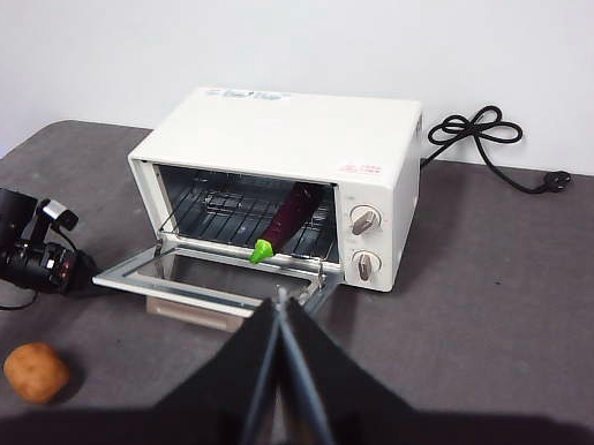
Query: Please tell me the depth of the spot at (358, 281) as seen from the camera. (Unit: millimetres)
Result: About 702 millimetres.
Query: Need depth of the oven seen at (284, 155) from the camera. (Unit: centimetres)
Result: About 65 centimetres.
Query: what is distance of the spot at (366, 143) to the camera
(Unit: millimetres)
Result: About 653 millimetres.
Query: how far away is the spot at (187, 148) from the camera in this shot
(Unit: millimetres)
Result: About 683 millimetres.
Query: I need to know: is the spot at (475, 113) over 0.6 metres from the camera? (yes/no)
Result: Yes.
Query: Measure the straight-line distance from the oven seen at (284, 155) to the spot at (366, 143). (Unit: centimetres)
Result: About 10 centimetres.
